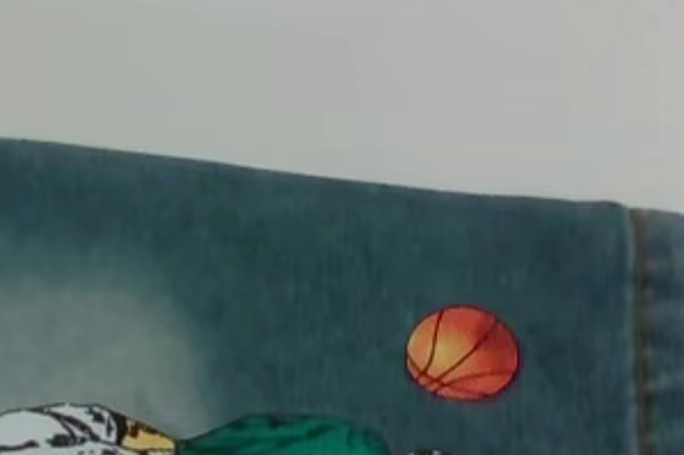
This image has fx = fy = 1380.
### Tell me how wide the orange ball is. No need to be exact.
approx. 3 cm

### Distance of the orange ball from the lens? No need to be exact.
approx. 34 cm

